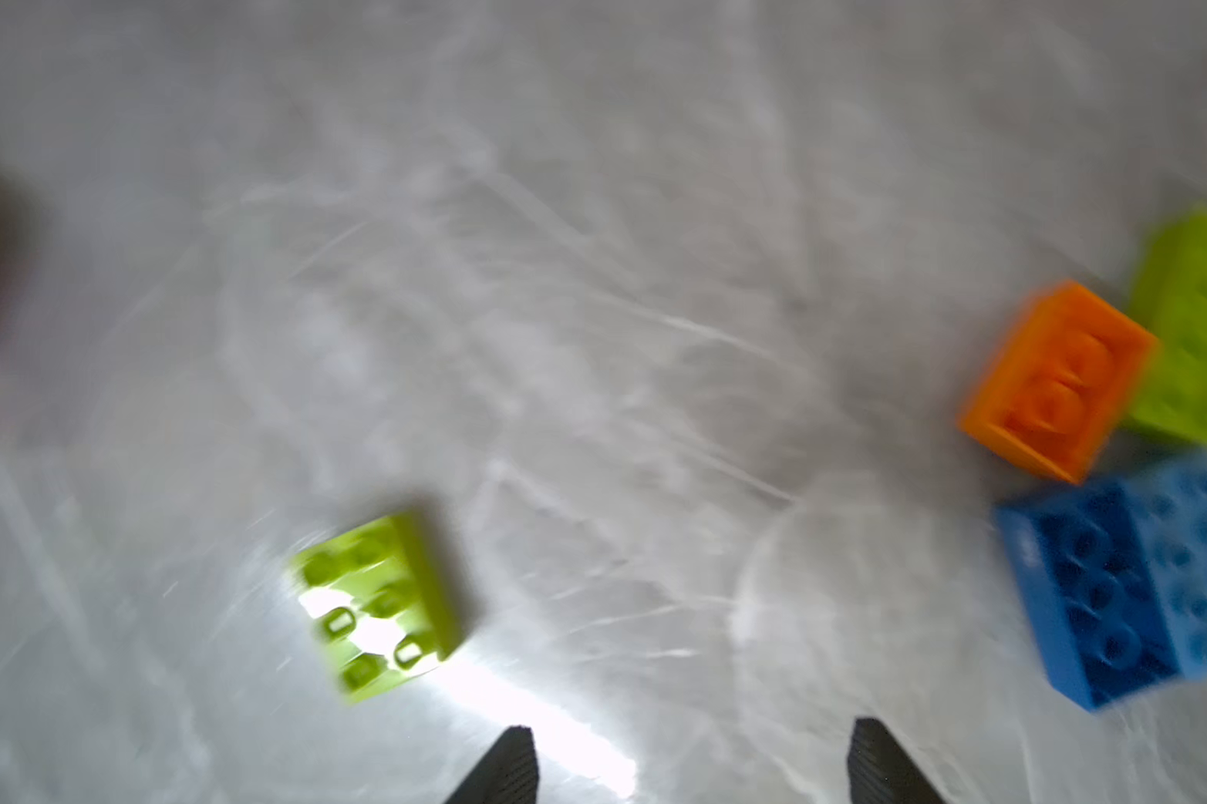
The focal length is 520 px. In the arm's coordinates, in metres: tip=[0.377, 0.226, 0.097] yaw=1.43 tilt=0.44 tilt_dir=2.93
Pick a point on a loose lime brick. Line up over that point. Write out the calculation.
Loose lime brick: pixel (379, 603)
Going straight down, the gripper lands at: (674, 608)
Error right in the image ≈ -0.091 m
Error up in the image ≈ 0.007 m
Image right, in the arm's axes = (cos(yaw), sin(yaw)) = (cos(1.43), sin(1.43)) = (0.140, 0.990)
Image up, in the arm's axes = (-sin(yaw), cos(yaw)) = (-0.990, 0.140)
Move = error right · image right + error up · image up = -0.091 · (0.140, 0.990) + 0.007 · (-0.990, 0.140) = (-0.020, -0.089) m
New position = tip + move = (0.377, 0.226) + (-0.020, -0.089) = (0.357, 0.137) m
Distance to move = √((-0.020)² + (-0.089)²) = 0.091 m
Lined up before the move (within 0.02 m)? 0.091 ≥ 0.02, so no
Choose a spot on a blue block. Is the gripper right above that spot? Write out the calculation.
Blue block: pixel (1135, 576)
Going straight down, the gripper lands at: (674, 608)
Error right in the image ≈ 0.147 m
Error up in the image ≈ 0.015 m
Image right, in the arm's axes = (cos(yaw), sin(yaw)) = (cos(1.43), sin(1.43)) = (0.140, 0.990)
Image up, in the arm's axes = (-sin(yaw), cos(yaw)) = (-0.990, 0.140)
Move = error right · image right + error up · image up = 0.147 · (0.140, 0.990) + 0.015 · (-0.990, 0.140) = (0.006, 0.148) m
New position = tip + move = (0.377, 0.226) + (0.006, 0.148) = (0.383, 0.374) m
Distance to move = √(0.006² + 0.148²) = 0.148 m
Lined up (within 0.02 m)? 0.148 ≥ 0.02, so no
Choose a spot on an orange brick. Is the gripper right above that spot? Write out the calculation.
Orange brick: pixel (1061, 381)
Going straight down, the gripper lands at: (674, 608)
Error right in the image ≈ 0.119 m
Error up in the image ≈ 0.072 m
Image right, in the arm's axes = (cos(yaw), sin(yaw)) = (cos(1.43), sin(1.43)) = (0.140, 0.990)
Image up, in the arm's axes = (-sin(yaw), cos(yaw)) = (-0.990, 0.140)
Move = error right · image right + error up · image up = 0.119 · (0.140, 0.990) + 0.072 · (-0.990, 0.140) = (-0.055, 0.128) m
New position = tip + move = (0.377, 0.226) + (-0.055, 0.128) = (0.322, 0.354) m
Distance to move = √((-0.055)² + 0.128²) = 0.139 m
Lined up (within 0.02 m)? 0.139 ≥ 0.02, so no
